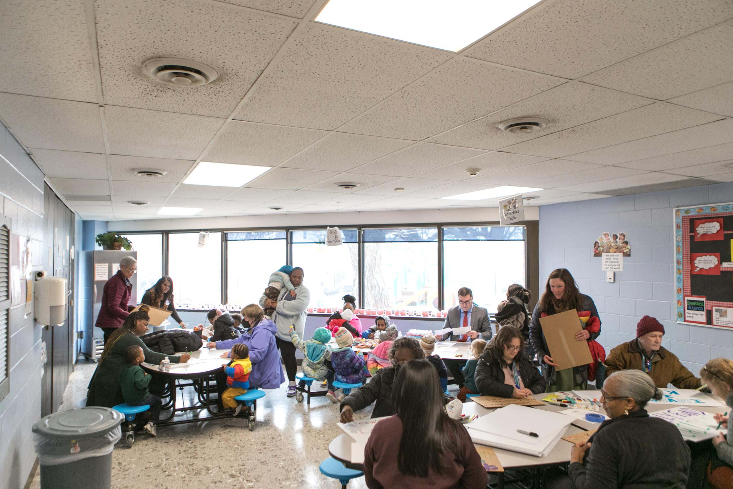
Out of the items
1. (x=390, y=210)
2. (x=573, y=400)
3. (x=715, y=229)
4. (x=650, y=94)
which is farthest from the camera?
(x=390, y=210)

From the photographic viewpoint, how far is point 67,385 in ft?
19.5

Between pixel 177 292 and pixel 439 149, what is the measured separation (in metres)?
7.49

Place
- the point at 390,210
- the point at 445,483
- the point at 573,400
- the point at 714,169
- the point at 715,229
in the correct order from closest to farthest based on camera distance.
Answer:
the point at 445,483
the point at 573,400
the point at 714,169
the point at 715,229
the point at 390,210

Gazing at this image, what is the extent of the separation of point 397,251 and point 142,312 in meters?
4.28

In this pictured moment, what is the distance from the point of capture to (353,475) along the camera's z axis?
2340mm

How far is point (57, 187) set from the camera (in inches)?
178

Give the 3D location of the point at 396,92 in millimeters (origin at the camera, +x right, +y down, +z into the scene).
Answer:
(133, -677, 2000)

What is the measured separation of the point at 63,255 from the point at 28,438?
2831 mm

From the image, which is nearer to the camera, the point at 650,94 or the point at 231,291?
the point at 650,94

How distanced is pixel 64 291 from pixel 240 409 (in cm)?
205

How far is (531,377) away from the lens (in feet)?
10.5

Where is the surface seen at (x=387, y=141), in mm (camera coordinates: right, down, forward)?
(133, -661, 2867)

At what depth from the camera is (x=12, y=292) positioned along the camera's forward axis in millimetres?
2566

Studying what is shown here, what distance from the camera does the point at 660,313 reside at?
4969mm

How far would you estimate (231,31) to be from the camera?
143 centimetres

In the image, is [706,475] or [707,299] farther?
[707,299]

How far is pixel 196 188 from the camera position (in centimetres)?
480

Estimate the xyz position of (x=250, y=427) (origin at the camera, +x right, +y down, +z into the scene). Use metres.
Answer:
(-1.14, 1.79, 4.38)

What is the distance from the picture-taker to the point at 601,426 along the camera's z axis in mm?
1913

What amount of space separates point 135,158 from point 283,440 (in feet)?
8.99

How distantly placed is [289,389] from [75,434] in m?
3.07

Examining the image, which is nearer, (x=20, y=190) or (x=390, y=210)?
(x=20, y=190)
